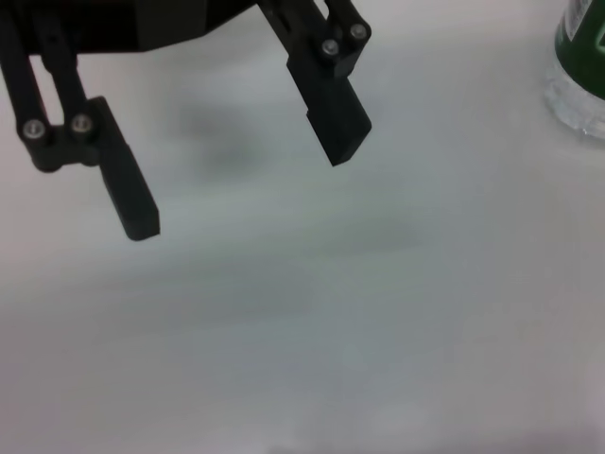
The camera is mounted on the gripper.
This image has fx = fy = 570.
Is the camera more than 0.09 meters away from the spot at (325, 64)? yes
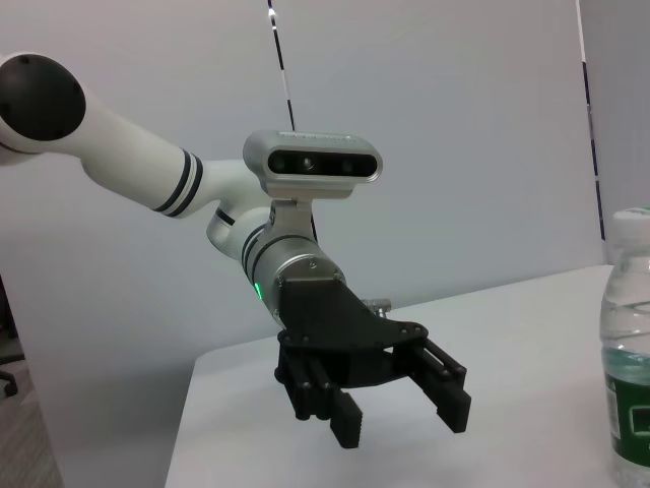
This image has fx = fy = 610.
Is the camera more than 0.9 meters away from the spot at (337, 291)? no
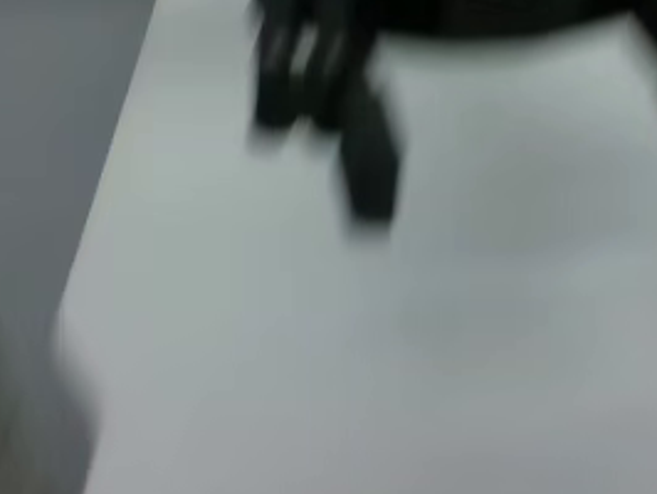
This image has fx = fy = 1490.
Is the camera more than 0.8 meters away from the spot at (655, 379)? no
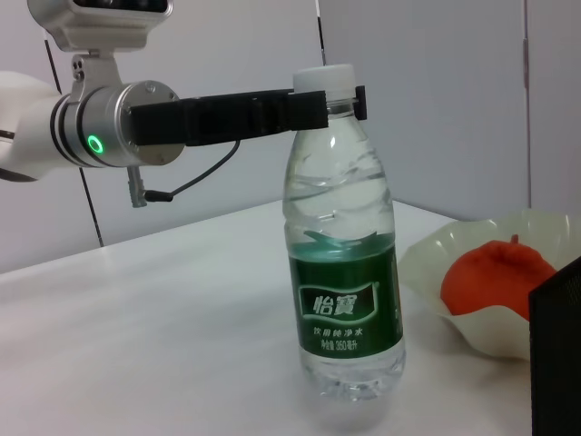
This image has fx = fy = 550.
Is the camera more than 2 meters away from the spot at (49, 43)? no
